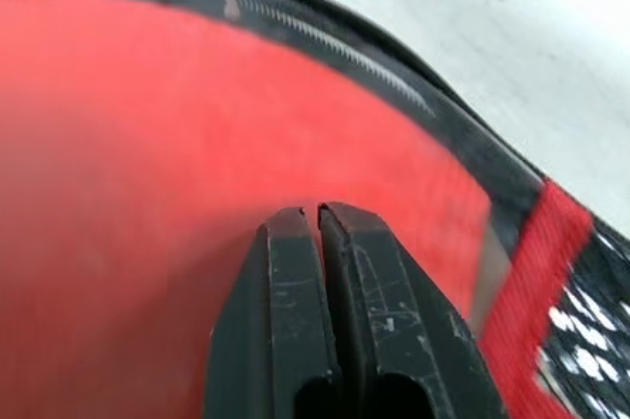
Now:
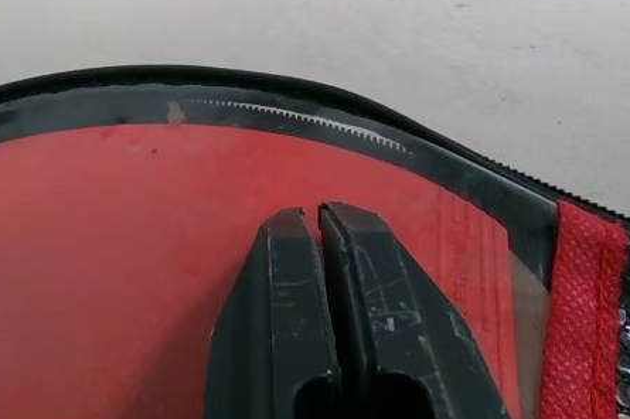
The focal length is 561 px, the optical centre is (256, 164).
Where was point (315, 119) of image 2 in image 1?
[353, 55]
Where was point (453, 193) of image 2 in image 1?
[455, 153]
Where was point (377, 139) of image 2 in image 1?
[403, 89]
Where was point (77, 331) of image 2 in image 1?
[107, 169]
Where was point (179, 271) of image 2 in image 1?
[207, 145]
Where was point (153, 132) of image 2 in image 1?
[208, 21]
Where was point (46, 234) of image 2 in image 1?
[93, 79]
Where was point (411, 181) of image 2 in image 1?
[422, 133]
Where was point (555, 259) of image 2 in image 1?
[524, 229]
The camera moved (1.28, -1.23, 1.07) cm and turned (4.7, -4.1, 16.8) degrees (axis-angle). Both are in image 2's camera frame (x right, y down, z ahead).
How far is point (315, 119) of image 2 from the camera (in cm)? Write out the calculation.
Same point in image 1: (353, 55)
Lens distortion: small
Corrected for the turn = (353, 55) rotated by (-4.7, 4.1, -16.8) degrees = (363, 71)
Shift in x = 363 - 315 = 48 px
Pixels from centre = 363 - 256 = 107 px
Depth = (focal length * move right - pixels from centre * move ahead) / shift = (561 * 1.28 - 107 * 1.07) / 48 = (718.08 - 114.49) / 48 = 603.59 / 48 = 12.6 cm
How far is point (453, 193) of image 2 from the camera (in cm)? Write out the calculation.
Same point in image 1: (455, 153)
Lens distortion: small
Corrected for the turn = (455, 153) rotated by (-4.7, 4.1, -16.8) degrees = (495, 134)
Shift in y = 134 - 193 = -59 px
Pixels from centre = 134 - 164 = -30 px
Depth = (focal length * move down - pixels from centre * move ahead) / shift = (561 * (-1.23) - (-30) * 1.07) / (-59) = (-690.03 - (-32.1)) / (-59) = -657.93 / (-59) = 11.2 cm
